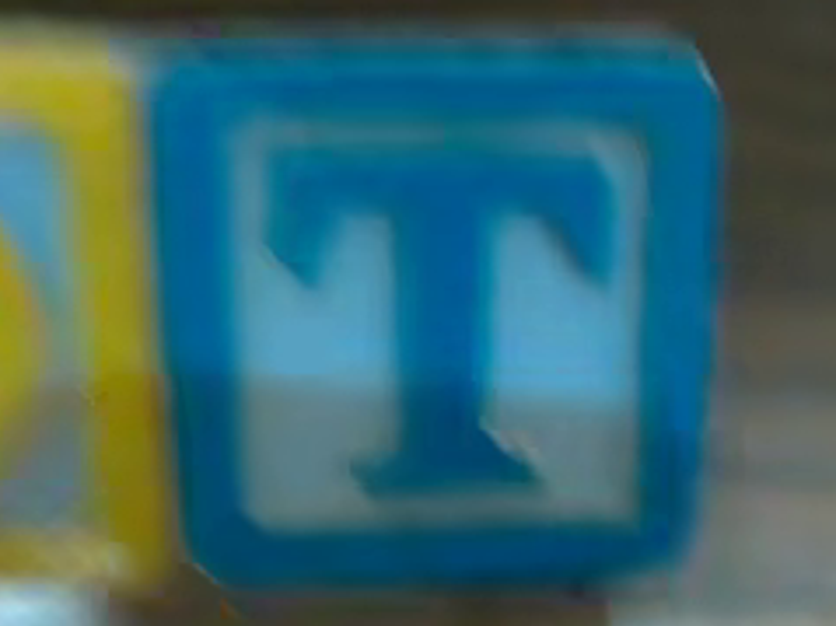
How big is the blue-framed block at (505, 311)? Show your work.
Actual size ≈ 3.1 cm
Endpoints: (162, 311), (711, 311)
Size in pixels = 711 − 162 = 549 px
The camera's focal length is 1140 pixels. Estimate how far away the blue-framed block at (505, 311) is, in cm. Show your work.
Depth = focal length × actual size / size in pixels = 1140 × 3.1 / 549 = 6.4 cm
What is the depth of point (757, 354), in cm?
9.9
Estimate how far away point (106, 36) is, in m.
0.084
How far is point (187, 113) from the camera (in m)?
0.058
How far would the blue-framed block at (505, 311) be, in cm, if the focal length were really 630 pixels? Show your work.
Depth = focal length × actual size / size in pixels = 630 × 3.1 / 549 = 3.6 cm
